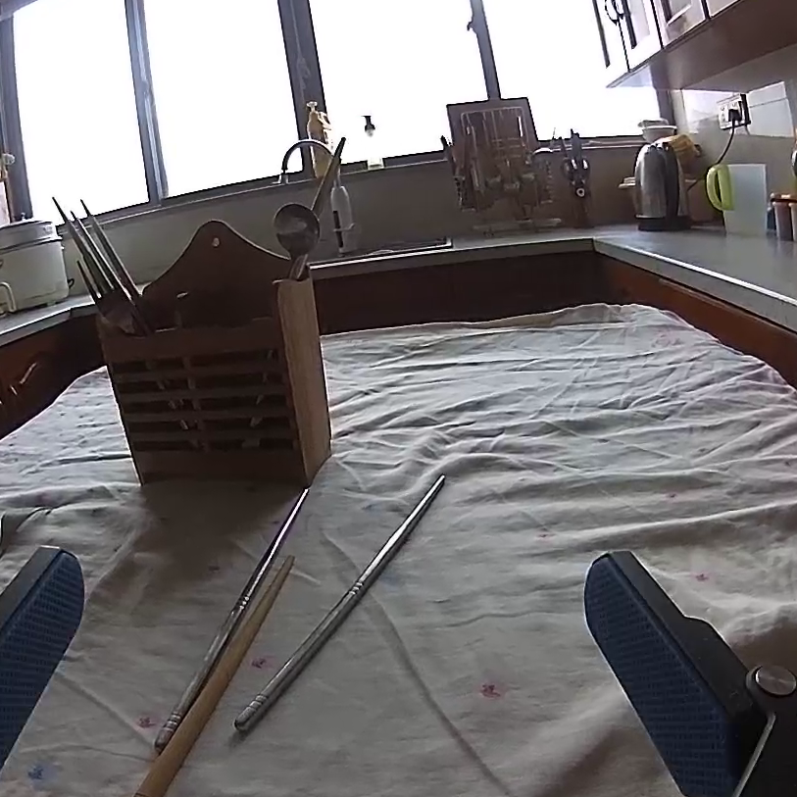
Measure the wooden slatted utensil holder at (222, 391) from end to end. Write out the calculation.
True size ≈ 18.7 cm
Edge pixels: (195, 233), (228, 477)
Size in the image = √((228 - 195)² + (477 - 233)²) = 246 px
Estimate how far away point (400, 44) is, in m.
1.957
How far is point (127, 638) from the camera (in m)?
0.262
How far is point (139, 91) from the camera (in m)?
2.157
